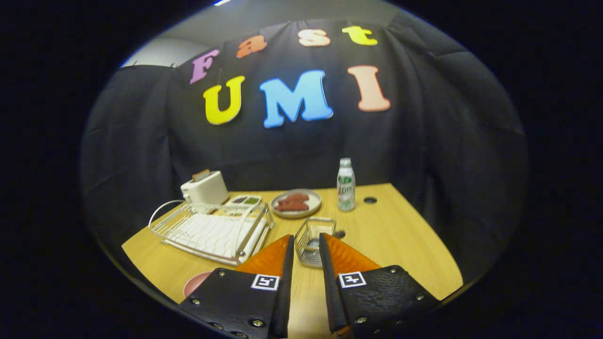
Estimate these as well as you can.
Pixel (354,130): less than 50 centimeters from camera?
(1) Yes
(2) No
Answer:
2
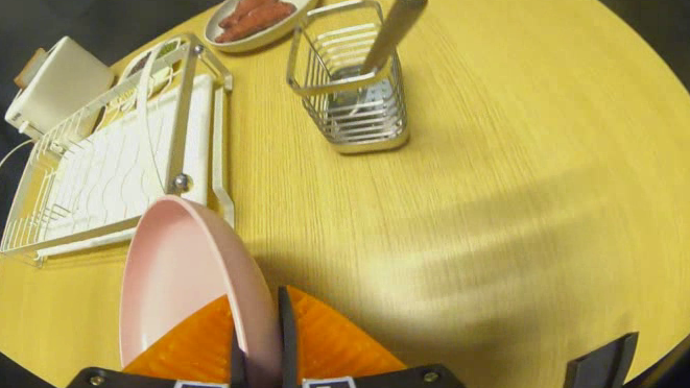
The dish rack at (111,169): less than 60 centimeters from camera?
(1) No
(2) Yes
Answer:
2
